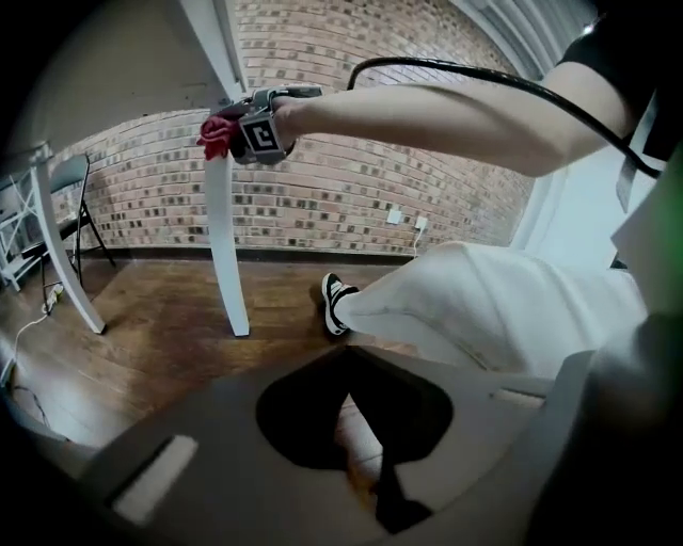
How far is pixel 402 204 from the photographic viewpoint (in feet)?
3.341

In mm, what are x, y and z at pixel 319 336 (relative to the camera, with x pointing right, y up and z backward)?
(-101, -277, -608)

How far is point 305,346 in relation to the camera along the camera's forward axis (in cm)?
55.7

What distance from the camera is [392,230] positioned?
1.108 meters

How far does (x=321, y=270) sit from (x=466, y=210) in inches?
52.54

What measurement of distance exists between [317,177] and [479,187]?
54.32 inches

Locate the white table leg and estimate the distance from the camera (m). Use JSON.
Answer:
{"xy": [219, 235], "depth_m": 0.331}

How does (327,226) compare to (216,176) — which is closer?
(216,176)

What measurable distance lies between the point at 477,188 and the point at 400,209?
2.722 feet

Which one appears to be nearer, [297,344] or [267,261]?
[297,344]

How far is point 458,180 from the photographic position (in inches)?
40.00

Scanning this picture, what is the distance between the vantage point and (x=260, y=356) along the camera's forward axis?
47.7 centimetres

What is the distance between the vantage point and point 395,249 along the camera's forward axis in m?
1.203

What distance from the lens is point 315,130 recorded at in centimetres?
16.4

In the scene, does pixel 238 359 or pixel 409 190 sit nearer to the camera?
pixel 238 359

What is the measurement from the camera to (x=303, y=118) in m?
0.154

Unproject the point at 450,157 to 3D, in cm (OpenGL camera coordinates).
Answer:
(75.4, 78.4, -90.2)

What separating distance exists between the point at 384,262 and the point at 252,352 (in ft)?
3.394
